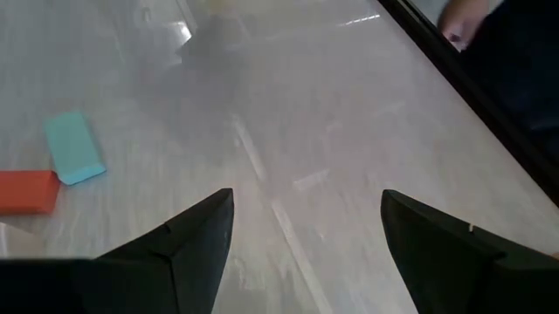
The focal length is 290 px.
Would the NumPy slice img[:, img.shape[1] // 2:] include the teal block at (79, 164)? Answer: no
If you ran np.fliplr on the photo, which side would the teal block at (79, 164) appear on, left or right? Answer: right
